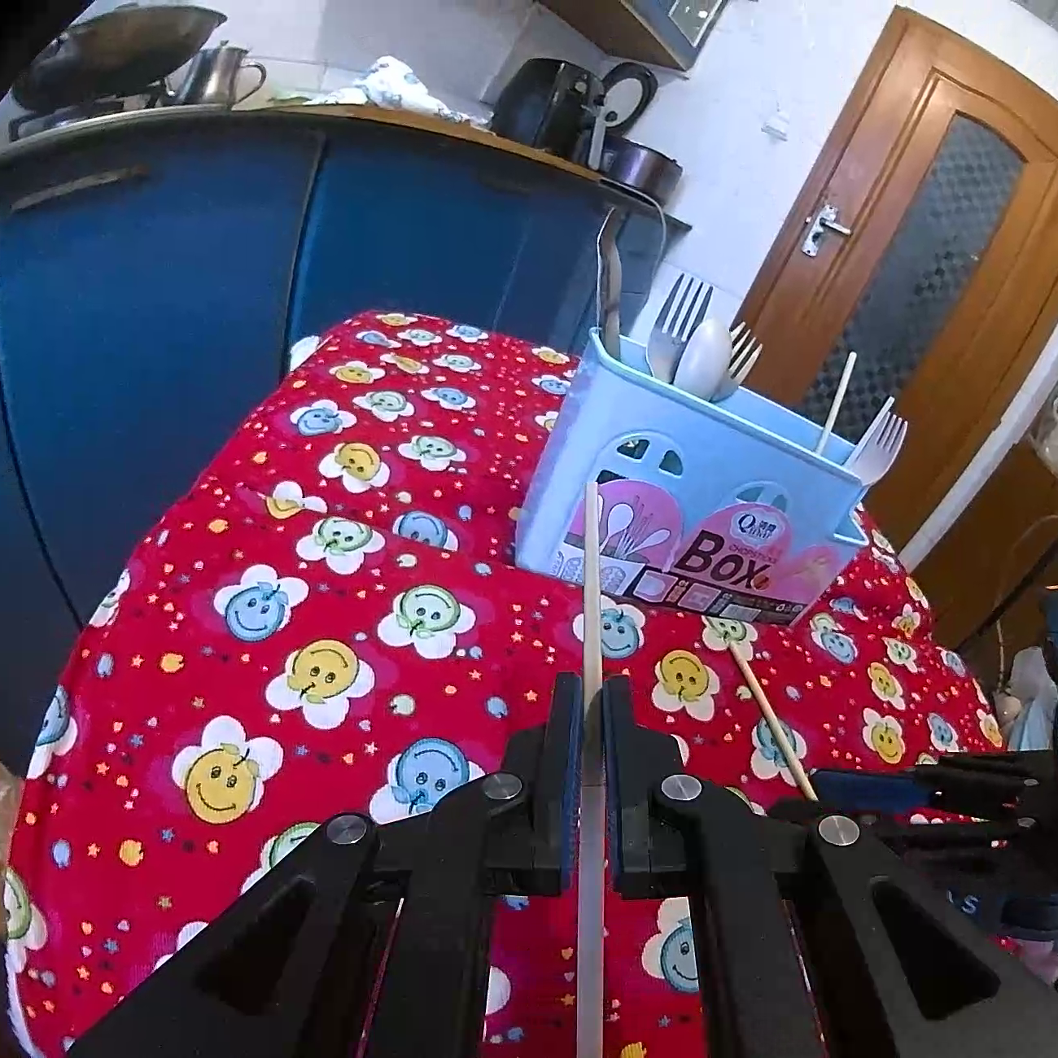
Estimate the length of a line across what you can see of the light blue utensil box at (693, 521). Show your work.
Physical size ≈ 12.8 cm
Opposite edges: (661, 604), (747, 389)
Apparent size = √((747 − 661)² + (604 − 389)²) = 232 px
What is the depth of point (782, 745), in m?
0.217
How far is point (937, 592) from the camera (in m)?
1.269
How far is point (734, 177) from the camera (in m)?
1.165
